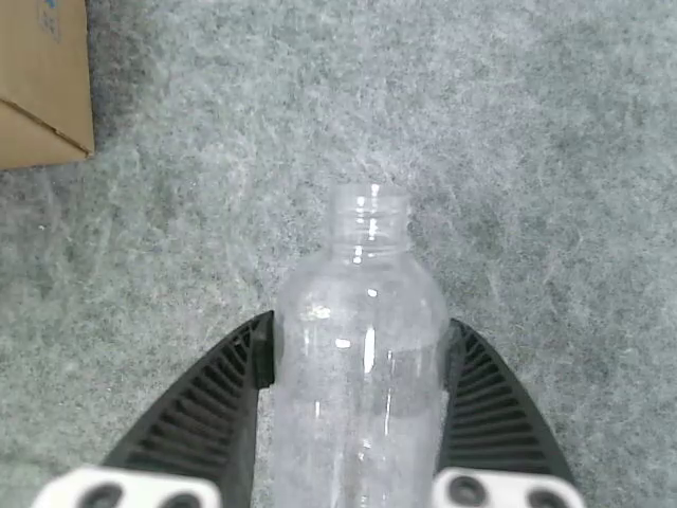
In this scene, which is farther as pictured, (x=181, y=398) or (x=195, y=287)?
(x=195, y=287)

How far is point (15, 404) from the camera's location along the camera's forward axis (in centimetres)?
17.4

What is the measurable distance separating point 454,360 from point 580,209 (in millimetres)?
92

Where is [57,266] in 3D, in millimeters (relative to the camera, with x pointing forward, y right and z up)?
(178, -109, -4)

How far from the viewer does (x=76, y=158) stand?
0.177 m

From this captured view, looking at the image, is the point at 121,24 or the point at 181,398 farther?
the point at 121,24

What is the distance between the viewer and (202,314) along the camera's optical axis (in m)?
0.177

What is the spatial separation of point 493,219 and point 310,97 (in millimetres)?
84

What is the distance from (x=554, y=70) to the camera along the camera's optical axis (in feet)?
0.605

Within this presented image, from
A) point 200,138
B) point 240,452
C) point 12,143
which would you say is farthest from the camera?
point 200,138

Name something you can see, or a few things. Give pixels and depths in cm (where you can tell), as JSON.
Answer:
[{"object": "clear bottle", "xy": [360, 318]}, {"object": "box", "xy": [42, 85], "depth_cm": 15.0}]

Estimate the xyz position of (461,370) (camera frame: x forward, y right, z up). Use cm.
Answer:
(11.6, 2.7, -2.8)

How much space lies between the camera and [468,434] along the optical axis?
0.094 m

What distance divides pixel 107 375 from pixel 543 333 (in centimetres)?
16.0

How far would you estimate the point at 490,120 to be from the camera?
18.3 cm

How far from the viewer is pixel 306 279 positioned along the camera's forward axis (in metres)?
0.139

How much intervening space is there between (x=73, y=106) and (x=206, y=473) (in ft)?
0.465

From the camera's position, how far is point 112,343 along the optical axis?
0.577 feet
